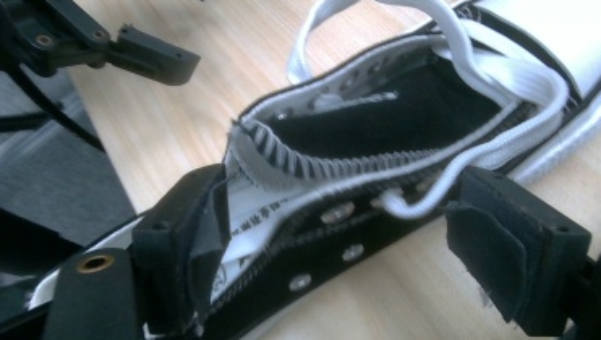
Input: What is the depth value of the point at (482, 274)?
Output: 8.3 centimetres from the camera.
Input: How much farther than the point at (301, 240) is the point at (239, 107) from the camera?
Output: The gap is 7.1 centimetres.
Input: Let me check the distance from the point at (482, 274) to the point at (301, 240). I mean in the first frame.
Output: Just about 7.9 centimetres.
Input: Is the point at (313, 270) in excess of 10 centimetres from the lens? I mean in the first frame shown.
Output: yep
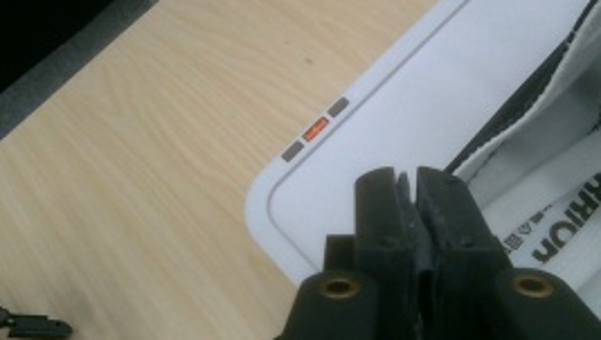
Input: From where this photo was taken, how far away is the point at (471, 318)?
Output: The point at (471, 318) sits about 7.8 centimetres away.
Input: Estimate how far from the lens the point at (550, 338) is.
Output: I'd estimate 5.8 centimetres.
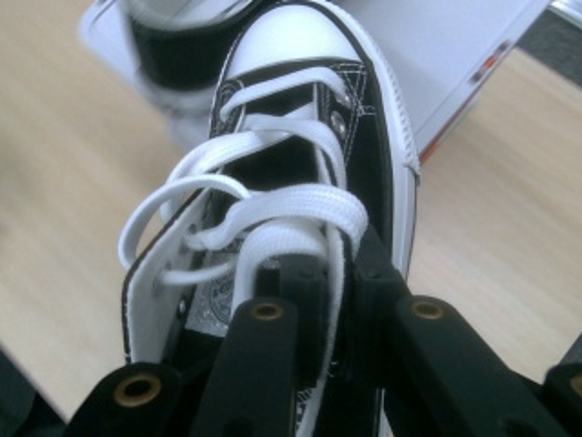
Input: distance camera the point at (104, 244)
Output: Its depth is about 42.6 centimetres.
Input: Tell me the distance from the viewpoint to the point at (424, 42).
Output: It's about 25.8 centimetres away.
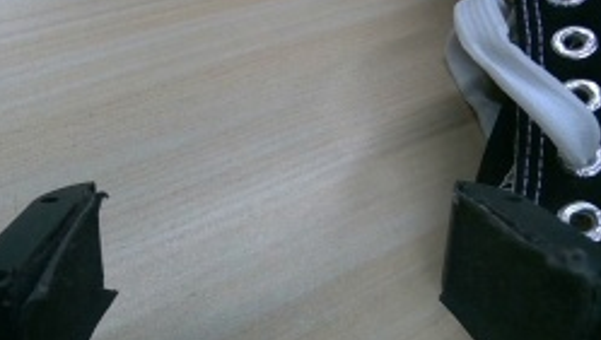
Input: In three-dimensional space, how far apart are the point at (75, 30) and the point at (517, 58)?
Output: It's about 13.3 centimetres.
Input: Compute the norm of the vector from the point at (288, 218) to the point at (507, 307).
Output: Approximately 8.1 centimetres.
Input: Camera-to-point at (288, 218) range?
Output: About 15.7 centimetres from the camera.
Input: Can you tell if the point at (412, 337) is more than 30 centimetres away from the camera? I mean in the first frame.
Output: nope
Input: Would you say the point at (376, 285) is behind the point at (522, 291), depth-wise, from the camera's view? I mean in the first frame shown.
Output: yep
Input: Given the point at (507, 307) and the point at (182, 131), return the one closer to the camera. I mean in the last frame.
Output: The point at (507, 307), it seems.
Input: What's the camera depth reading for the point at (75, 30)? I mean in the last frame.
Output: It's 16.8 centimetres away.
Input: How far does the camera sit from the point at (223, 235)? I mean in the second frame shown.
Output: That's 39.5 centimetres.
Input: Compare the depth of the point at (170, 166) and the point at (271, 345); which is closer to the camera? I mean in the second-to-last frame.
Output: The point at (271, 345), it seems.
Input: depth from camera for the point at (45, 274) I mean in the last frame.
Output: Looks like 6.8 centimetres.
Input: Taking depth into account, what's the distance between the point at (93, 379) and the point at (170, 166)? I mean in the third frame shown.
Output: My estimate is 23.6 centimetres.
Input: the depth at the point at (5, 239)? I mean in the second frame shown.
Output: The camera is 46.2 centimetres from the point at (5, 239).
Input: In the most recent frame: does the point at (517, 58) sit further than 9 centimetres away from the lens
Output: yep
